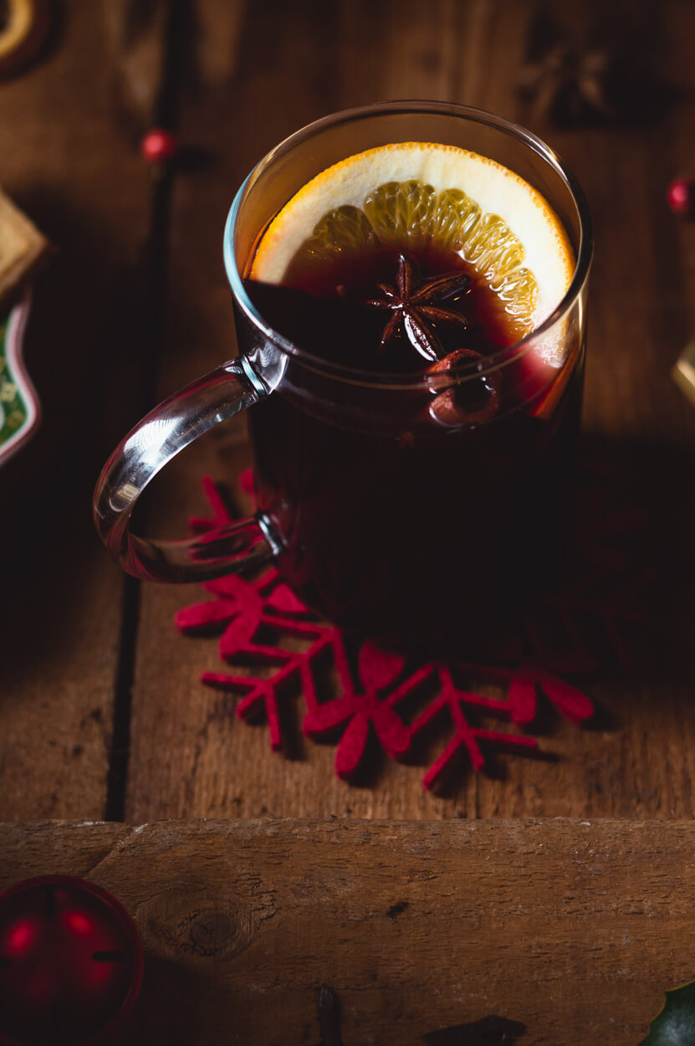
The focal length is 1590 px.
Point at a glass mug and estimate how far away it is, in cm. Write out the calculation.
Position in the image: (378, 436)
Edges: (324, 612), (474, 110)
Span in the image = √((474 - 324)² + (612 - 110)²) = 524 px
True span ≈ 12.2 cm
Distance from the camera = focal length × true span / span in the image = 1590 × 12.2 / 524 = 37.0 cm
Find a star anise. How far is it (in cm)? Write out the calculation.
Position in the image: (420, 305)
Edges: (414, 262), (420, 355)
Span in the image = √((420 - 414)² + (355 - 262)²) = 93 px
True span ≈ 2.1 cm
Distance from the camera = focal length × true span / span in the image = 1590 × 2.1 / 93 = 35.9 cm
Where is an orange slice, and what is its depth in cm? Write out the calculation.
Position in the image: (430, 214)
Edges: (288, 202), (570, 246)
Span in the image = √((570 - 288)² + (246 - 202)²) = 285 px
True span ≈ 6.8 cm
Distance from the camera = focal length × true span / span in the image = 1590 × 6.8 / 285 = 37.9 cm
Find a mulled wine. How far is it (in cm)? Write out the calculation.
Position in the image: (411, 446)
Edges: (371, 248), (459, 647)
Span in the image = √((459 - 371)² + (647 - 248)²) = 409 px
True span ≈ 9.4 cm
Distance from the camera = focal length × true span / span in the image = 1590 × 9.4 / 409 = 36.5 cm
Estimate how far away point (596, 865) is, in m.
0.370
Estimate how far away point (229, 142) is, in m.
0.514
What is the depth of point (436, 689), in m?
0.412
